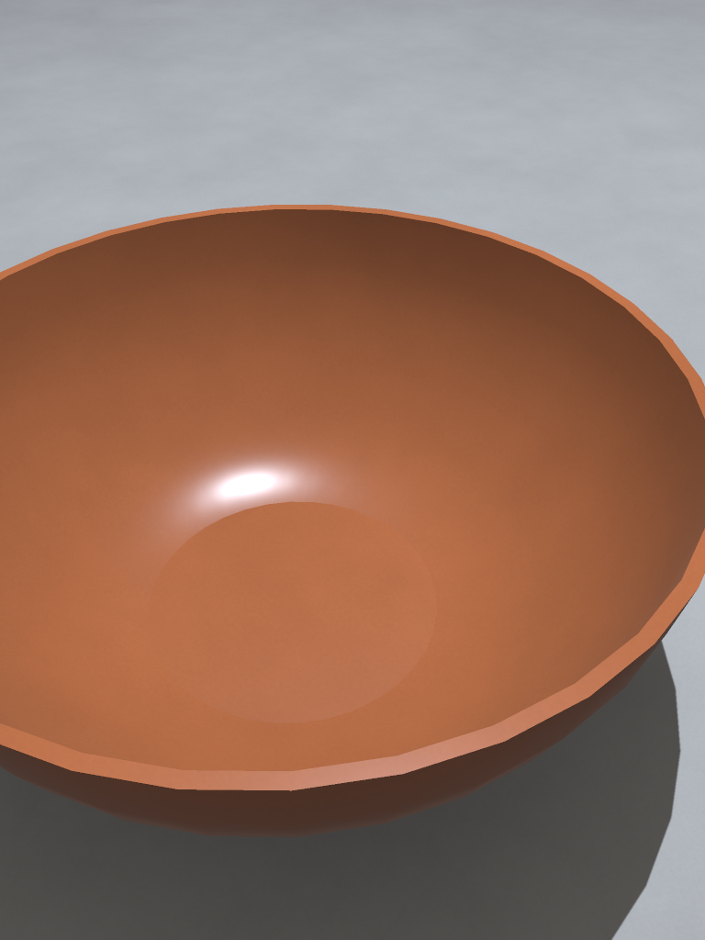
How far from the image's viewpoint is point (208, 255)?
0.27m

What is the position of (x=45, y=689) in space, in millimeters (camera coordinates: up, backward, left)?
(-47, -206, 66)

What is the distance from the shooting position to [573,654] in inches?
7.93

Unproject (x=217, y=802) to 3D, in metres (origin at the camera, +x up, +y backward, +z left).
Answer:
(-0.048, -0.137, 0.019)

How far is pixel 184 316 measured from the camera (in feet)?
0.90

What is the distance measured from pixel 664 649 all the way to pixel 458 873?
0.259ft

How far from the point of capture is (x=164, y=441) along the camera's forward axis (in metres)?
0.27

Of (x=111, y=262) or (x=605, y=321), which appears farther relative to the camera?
(x=111, y=262)

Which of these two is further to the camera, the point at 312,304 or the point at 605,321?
the point at 312,304

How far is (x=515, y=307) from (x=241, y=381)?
81mm

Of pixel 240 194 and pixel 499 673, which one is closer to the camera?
pixel 499 673

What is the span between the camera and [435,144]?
0.47 meters

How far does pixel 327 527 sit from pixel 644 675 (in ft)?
0.30

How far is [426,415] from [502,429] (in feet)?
0.08

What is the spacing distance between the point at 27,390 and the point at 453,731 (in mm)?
138

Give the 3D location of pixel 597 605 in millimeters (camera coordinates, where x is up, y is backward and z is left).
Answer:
(-30, -209, -53)

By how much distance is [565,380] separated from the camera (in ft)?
0.81

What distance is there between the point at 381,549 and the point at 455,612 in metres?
0.03

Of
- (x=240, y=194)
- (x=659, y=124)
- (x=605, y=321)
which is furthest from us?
(x=659, y=124)

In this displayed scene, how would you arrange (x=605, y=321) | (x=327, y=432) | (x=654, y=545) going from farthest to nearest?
(x=327, y=432) → (x=605, y=321) → (x=654, y=545)

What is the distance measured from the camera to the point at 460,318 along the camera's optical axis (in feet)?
0.88

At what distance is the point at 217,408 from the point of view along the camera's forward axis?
10.92 inches

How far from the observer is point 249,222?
0.27 metres
